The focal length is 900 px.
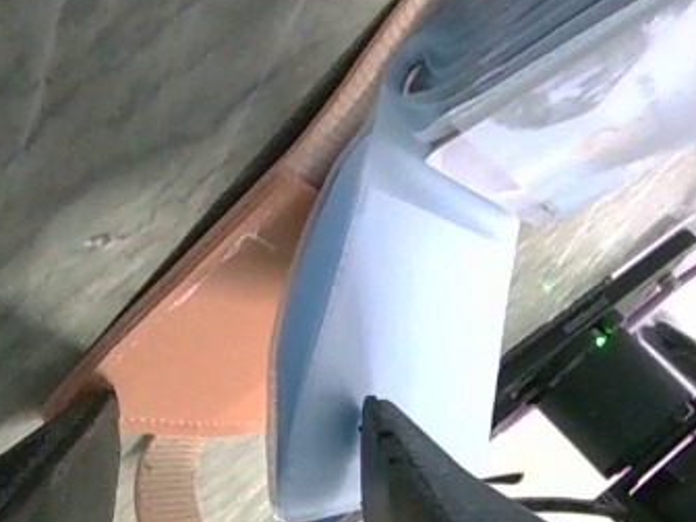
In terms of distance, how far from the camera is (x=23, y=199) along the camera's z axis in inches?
3.92

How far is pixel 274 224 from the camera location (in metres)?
0.139

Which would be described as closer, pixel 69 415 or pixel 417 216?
pixel 69 415

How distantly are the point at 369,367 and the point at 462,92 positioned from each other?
0.160ft

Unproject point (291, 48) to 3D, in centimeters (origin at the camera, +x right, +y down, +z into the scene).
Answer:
(-0.8, -2.7, 11.6)

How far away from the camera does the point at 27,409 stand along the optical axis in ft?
0.448

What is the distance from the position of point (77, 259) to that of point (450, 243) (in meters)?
0.074

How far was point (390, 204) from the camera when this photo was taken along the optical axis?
14.4cm

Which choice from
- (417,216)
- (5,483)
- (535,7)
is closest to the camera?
(5,483)

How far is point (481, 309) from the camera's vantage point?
0.607 ft

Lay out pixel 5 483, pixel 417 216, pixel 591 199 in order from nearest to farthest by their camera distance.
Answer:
pixel 5 483, pixel 417 216, pixel 591 199

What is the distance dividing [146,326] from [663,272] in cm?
43.2

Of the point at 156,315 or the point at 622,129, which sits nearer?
the point at 156,315

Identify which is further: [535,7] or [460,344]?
[460,344]

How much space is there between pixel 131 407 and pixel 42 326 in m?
0.038

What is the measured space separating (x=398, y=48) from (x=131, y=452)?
10.3 cm

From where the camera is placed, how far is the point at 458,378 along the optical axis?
18.0 centimetres

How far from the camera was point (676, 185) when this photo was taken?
1.306 feet

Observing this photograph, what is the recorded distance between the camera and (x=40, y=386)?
13.4 cm

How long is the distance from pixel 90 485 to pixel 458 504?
57 millimetres

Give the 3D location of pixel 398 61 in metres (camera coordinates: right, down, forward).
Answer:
(0.007, -0.028, 0.129)

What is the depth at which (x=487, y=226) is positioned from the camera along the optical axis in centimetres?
18.1

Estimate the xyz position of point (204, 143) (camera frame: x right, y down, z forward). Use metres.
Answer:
(-0.019, -0.015, 0.117)
